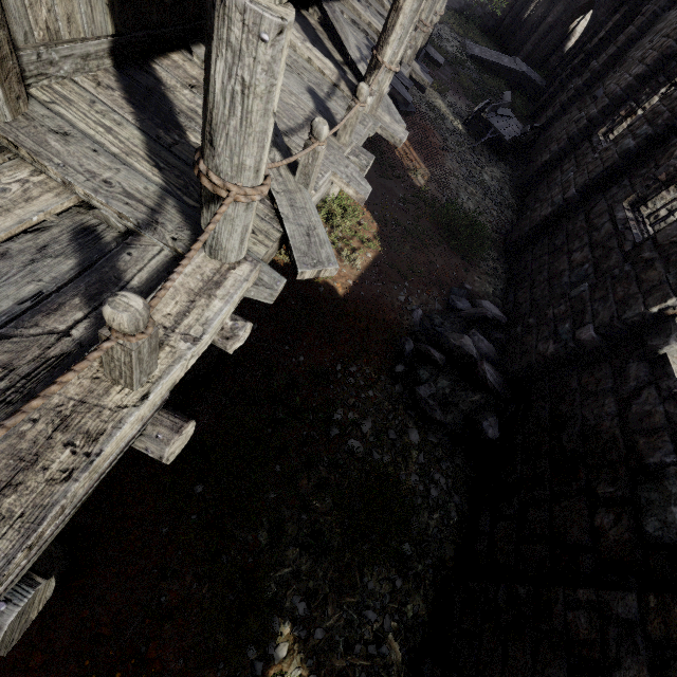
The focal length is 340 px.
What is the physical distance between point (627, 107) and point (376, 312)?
34.7 ft

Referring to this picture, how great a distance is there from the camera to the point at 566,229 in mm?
8391

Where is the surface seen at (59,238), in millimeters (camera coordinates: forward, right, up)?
(2547, -2097, 752)

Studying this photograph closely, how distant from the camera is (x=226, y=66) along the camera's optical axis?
1788 mm

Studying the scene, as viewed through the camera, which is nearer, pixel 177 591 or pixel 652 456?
pixel 177 591

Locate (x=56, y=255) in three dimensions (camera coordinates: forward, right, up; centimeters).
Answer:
(247, -205, 61)

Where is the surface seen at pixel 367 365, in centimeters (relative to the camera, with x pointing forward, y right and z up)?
(595, 51, -47)

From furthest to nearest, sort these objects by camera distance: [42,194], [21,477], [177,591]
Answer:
[177,591]
[42,194]
[21,477]

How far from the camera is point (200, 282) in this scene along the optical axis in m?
2.65

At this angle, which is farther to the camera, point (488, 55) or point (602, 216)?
point (488, 55)

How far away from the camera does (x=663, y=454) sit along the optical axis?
3635 millimetres

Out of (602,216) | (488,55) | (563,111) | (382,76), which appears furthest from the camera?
(488,55)

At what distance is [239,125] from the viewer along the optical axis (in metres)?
2.01

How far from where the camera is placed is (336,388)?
5.45 metres

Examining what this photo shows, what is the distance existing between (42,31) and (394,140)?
15.5 ft

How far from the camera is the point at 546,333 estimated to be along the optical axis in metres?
6.04

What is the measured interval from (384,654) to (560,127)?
18.3 metres

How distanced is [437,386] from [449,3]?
30669 mm

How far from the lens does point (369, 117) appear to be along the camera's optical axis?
5.77m

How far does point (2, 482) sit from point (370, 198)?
27.4ft

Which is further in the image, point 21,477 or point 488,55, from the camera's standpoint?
point 488,55

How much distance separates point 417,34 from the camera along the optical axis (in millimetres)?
7996

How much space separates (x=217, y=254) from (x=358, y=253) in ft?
15.8
